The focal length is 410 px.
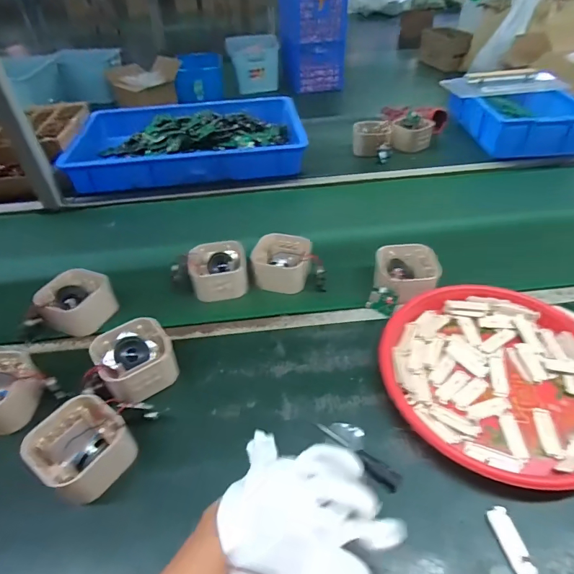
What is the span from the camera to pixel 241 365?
569 mm

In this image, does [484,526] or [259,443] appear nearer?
[259,443]

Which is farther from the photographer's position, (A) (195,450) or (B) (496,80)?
(B) (496,80)

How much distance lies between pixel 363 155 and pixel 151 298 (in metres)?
0.61

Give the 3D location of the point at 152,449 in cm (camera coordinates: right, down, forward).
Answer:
(-16.1, 19.4, 48.5)

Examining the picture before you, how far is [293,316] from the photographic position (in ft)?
2.09

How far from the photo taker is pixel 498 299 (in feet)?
2.01

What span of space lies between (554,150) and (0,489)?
1183 millimetres

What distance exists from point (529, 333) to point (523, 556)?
0.940 feet

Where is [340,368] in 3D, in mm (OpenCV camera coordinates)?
(73, 111, 555)

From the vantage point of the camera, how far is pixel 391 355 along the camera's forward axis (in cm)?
54.3

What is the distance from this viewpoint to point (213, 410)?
51.8 cm

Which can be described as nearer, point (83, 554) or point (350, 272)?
point (83, 554)

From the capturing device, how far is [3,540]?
1.401 feet

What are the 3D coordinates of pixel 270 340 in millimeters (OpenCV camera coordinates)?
(-25, 79, 596)

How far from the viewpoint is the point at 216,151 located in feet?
3.19

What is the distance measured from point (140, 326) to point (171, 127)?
2.183 feet

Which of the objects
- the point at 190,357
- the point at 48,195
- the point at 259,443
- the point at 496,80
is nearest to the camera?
the point at 259,443

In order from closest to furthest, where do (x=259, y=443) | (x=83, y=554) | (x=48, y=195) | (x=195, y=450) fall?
(x=259, y=443) → (x=83, y=554) → (x=195, y=450) → (x=48, y=195)

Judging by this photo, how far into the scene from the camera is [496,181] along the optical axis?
0.85 m

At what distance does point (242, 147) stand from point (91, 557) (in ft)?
2.73

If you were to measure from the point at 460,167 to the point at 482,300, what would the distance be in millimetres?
409

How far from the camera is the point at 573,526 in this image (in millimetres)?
420
